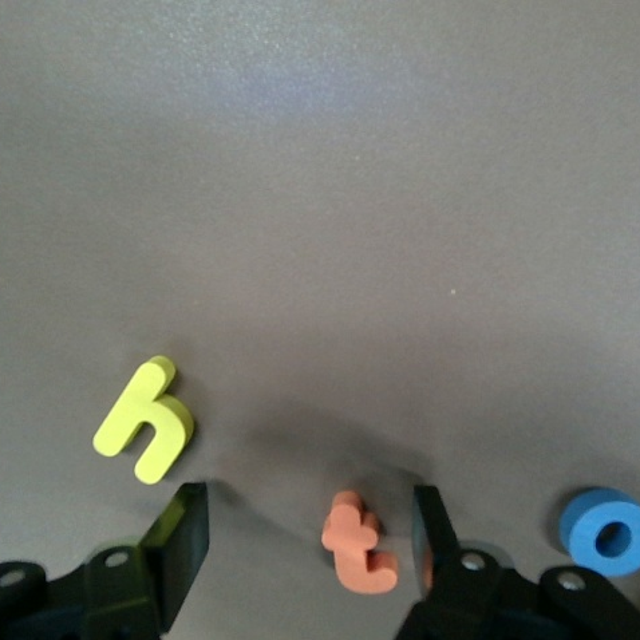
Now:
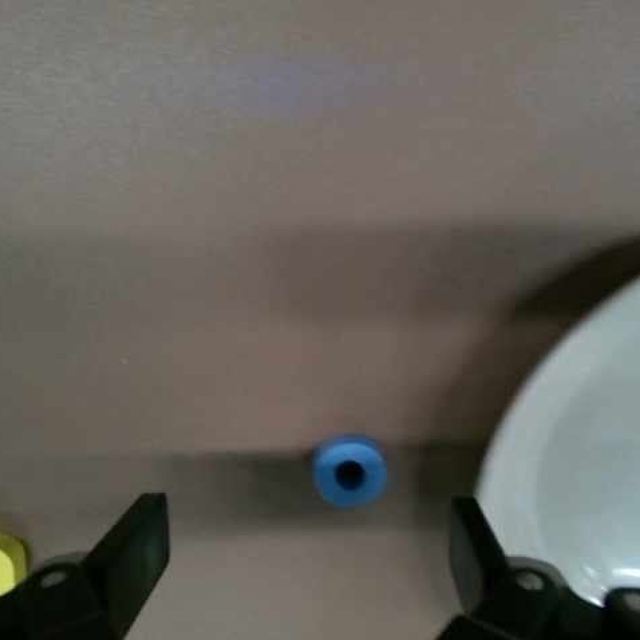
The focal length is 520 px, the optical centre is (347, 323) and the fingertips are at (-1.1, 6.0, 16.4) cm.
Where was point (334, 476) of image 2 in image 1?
[594, 539]
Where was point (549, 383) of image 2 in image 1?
out of view
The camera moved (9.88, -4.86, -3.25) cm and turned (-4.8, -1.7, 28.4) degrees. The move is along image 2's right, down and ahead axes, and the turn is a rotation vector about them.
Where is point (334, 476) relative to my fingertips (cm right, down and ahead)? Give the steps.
Match in image 1: (594, 539)
Lens distortion: small
With the camera's turn undone = (594, 539) rotated by (4.8, 1.7, -28.4) degrees = (670, 350)
Disparity in x = 670 - 334 = 336 px
Pixels from centre = 670 - 347 = 323 px
Depth = (focal length * move right - pixels from centre * move ahead) / disparity = (520 * 9.88 - 323 * (-3.25)) / 336 = (5137.6 - (-1049.75)) / 336 = 6187.35 / 336 = 18.4 cm
Right of the camera = (x - centre x) * depth / focal length = (334 - 347) * 18.4 / 520 = -0.5 cm
Down from the camera = (y - centre y) * depth / focal length = (476 - 323) * 18.4 / 520 = 5.4 cm
Offset = (right, down, depth) - fingertips = (-0.5, 5.4, 18.4) - (-1.1, 6.0, 16.4) = (0.6, -0.6, 2.0) cm
Between the fingers? no
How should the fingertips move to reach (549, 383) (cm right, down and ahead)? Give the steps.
Match in image 1: out of view, so can't triangulate
Depth ≈ 16.5 cm
Right of the camera = (x - centre x) * depth / focal length = (549 - 347) * 16.5 / 520 = 6.4 cm
Down from the camera = (y - centre y) * depth / focal length = (383 - 323) * 16.5 / 520 = 1.9 cm
Offset = (right, down, depth) - fingertips = (6.4, 1.9, 16.5) - (-1.1, 6.0, 16.4) = (7.5, -4.1, 0.1) cm
Between the fingers? no
